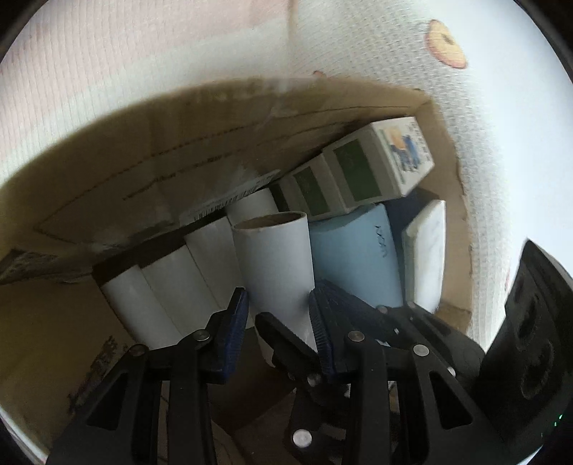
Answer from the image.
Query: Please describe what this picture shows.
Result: A black robotic gripper reaches into an open cardboard box and holds or touches a white cylindrical object, with other white items and a pale blue item nearby.
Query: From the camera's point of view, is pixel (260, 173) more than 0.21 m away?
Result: no
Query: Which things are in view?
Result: Black gripper, cardboard box, white cylindrical objects, pale blue item, small boxes, patterned fabric
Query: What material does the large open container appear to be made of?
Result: It appears to be made of brown cardboard.
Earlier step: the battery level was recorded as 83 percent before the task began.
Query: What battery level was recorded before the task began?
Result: 83 percent
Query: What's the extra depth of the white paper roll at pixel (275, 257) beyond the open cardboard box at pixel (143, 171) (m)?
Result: From the viewpoint, the white paper roll at pixel (275, 257) is farther than the open cardboard box at pixel (143, 171) by approximately 0.056 m.
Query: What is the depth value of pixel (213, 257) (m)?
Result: Pixel (213, 257) lies at roughly 0.174 m from the camera.
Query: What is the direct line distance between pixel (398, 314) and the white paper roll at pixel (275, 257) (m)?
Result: A straight line from pixel (398, 314) to the white paper roll at pixel (275, 257) would be 0.087 m long.
